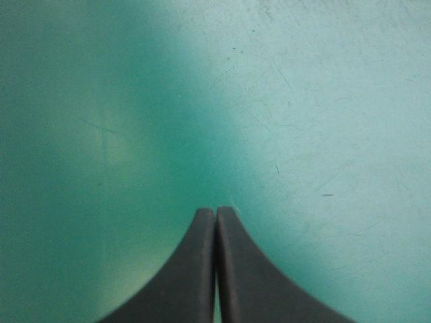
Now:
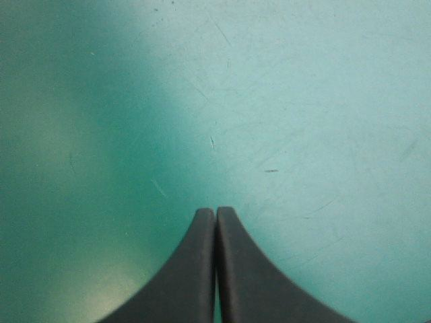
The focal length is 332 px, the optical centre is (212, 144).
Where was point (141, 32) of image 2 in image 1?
[216, 77]
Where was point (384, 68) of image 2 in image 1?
[427, 108]
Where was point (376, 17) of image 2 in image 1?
[419, 63]
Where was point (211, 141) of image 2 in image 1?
[276, 169]
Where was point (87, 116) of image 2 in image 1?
[176, 147]
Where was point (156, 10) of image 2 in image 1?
[228, 59]
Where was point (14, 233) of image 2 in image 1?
[124, 237]
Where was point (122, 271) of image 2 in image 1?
hidden
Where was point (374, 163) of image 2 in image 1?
[417, 190]
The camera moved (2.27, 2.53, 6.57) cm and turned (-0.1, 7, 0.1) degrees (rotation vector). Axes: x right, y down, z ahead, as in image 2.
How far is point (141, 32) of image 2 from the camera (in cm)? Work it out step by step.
Match in image 1: (216, 77)
Lens distortion: small
Without the rotation = (216, 77) rotated by (0.1, -7, -0.1) degrees = (175, 76)
Disparity in y = 76 − 32 = 44 px
Pixels from centre = 76 − 144 = -68 px
Depth = (focal length × move down − pixels from centre × move ahead) ÷ disparity = (332 × 2.53 − (-68) × 6.57) ÷ 44 = (839.96 − (-446.76)) ÷ 44 = 1286.72 ÷ 44 = 29.2 cm
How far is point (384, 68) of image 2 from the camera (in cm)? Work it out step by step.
Match in image 1: (427, 108)
Lens distortion: small
Without the rotation = (427, 108) rotated by (0.1, -7, -0.1) degrees = (373, 110)
Disparity in y = 110 − 68 = 42 px
Pixels from centre = 110 − 144 = -34 px
Depth = (focal length × move down − pixels from centre × move ahead) ÷ disparity = (332 × 2.53 − (-34) × 6.57) ÷ 42 = (839.96 − (-223.38)) ÷ 42 = 1063.34 ÷ 42 = 25.3 cm
